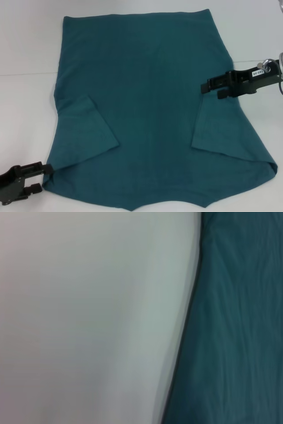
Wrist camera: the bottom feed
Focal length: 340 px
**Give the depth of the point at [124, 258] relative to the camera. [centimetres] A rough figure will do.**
Close to 19 centimetres.

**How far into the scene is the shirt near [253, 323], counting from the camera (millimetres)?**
It's about 361 millimetres away.

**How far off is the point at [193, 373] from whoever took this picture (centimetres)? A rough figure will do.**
Somewhere near 23 centimetres.

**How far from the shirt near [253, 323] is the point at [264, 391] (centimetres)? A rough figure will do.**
It comes to 7 centimetres.

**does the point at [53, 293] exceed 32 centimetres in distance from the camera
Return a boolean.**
False

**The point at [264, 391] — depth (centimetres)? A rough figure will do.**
Looks like 37 centimetres.

